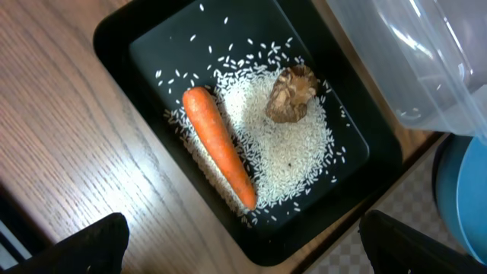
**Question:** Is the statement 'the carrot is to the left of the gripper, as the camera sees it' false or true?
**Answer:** True

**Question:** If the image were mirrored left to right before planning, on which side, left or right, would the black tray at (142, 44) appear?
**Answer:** Right

